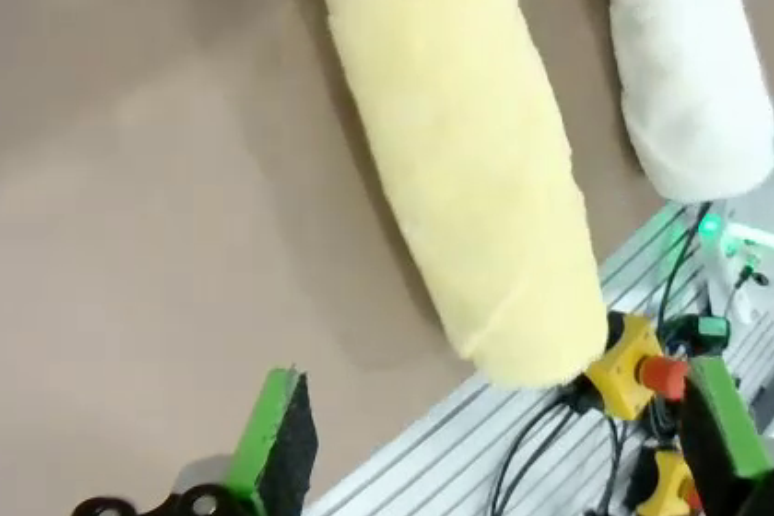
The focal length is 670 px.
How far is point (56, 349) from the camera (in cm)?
21.8
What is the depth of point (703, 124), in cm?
36.2
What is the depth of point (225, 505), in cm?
8.9
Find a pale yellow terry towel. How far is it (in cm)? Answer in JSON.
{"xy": [445, 74], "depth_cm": 24.7}
